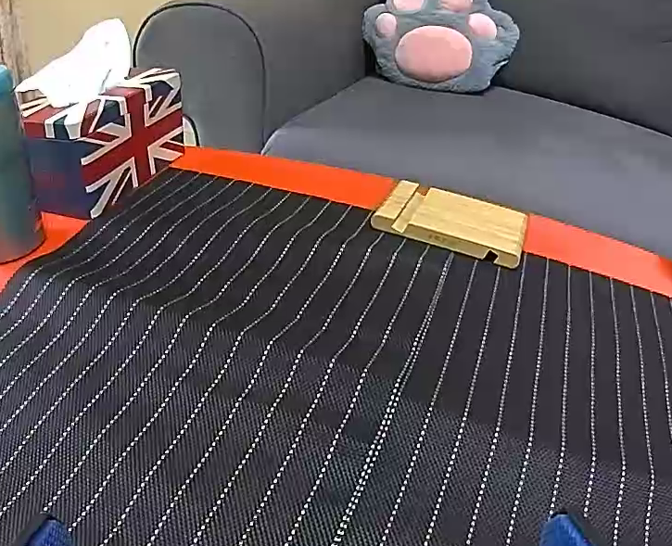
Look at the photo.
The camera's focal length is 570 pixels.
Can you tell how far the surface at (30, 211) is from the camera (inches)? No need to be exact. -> Approximately 17 inches.
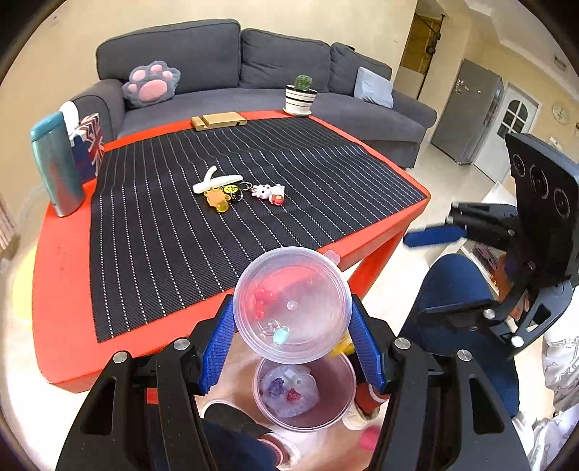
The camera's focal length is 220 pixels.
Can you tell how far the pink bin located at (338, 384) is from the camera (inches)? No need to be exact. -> Approximately 17 inches.
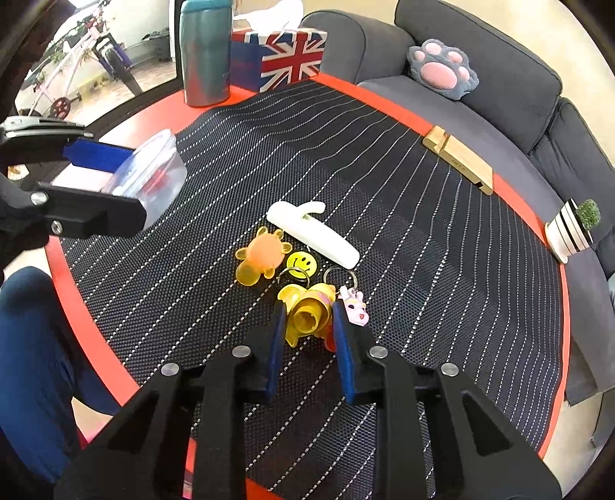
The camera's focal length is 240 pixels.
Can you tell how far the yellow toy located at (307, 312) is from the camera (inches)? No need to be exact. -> Approximately 5 inches.
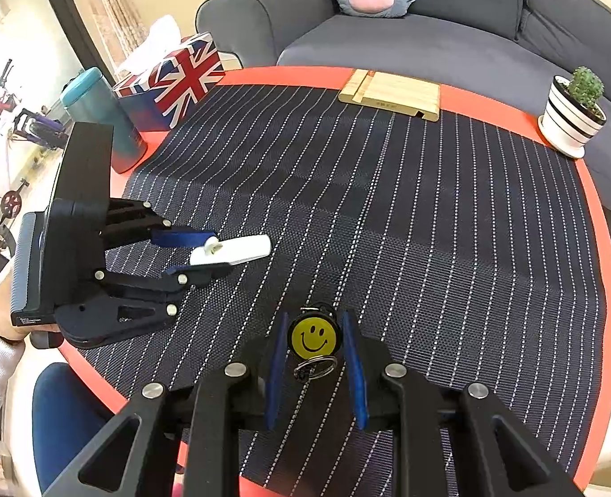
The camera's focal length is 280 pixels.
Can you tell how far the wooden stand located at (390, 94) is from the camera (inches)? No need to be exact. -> Approximately 12 inches.
